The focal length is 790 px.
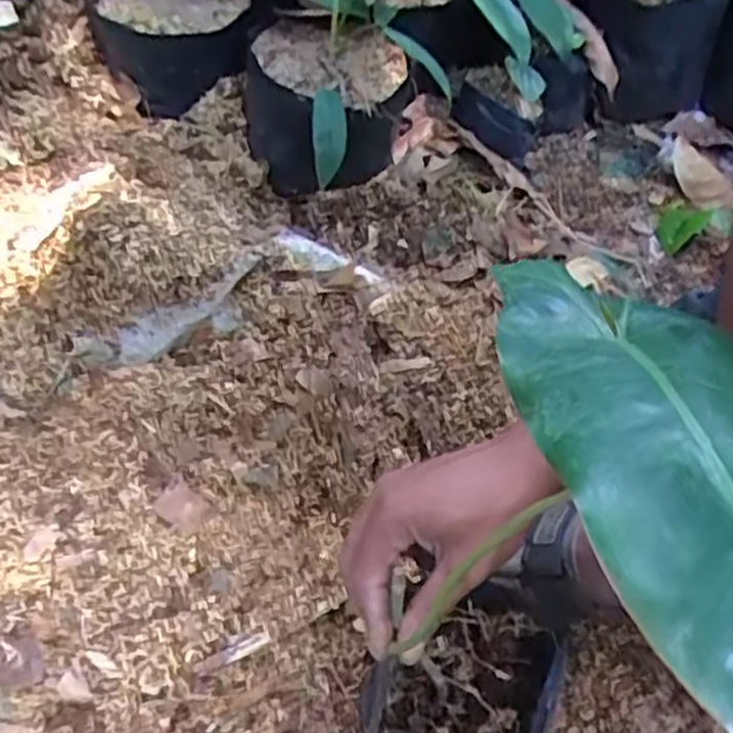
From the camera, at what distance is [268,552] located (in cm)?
60.3

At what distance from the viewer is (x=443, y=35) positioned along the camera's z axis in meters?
0.86

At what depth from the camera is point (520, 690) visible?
0.54 metres

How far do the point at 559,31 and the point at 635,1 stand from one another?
110 mm

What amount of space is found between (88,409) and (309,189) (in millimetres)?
323

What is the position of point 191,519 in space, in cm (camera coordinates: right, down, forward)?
(-13.5, 11.9, 60.8)

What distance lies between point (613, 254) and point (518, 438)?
0.45 meters

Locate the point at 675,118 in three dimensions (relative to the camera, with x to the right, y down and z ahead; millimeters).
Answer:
(393, -316, 999)

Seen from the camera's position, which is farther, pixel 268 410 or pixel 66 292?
pixel 268 410

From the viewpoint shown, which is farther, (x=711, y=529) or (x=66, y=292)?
(x=66, y=292)

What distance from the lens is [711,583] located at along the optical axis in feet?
0.58

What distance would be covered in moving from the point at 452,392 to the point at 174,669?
0.32 m

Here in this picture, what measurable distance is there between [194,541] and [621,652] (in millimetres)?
338

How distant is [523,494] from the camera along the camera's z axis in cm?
45.3

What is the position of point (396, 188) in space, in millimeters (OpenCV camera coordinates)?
(31, -184, 817)

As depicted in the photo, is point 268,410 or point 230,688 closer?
point 230,688

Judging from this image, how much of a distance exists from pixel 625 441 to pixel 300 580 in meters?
0.42

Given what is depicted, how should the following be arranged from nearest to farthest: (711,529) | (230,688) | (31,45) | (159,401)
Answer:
(711,529) < (230,688) < (159,401) < (31,45)

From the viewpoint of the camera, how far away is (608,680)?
593mm

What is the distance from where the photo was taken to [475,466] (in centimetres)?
46.5

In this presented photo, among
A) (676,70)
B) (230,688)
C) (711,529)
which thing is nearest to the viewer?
(711,529)

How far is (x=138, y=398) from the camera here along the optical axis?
24.41 inches

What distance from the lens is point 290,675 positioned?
1.893 feet
